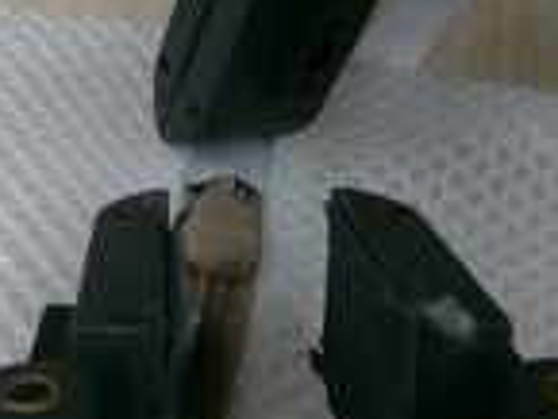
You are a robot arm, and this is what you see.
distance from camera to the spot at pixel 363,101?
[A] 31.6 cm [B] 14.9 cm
B
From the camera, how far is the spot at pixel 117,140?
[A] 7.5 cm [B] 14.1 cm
B
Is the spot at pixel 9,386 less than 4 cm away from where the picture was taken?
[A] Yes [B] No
B
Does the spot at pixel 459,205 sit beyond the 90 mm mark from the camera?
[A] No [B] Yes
B
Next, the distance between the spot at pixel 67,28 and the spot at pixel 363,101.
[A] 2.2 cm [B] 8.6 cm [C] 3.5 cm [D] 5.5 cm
D
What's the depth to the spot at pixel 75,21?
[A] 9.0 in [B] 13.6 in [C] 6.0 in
C
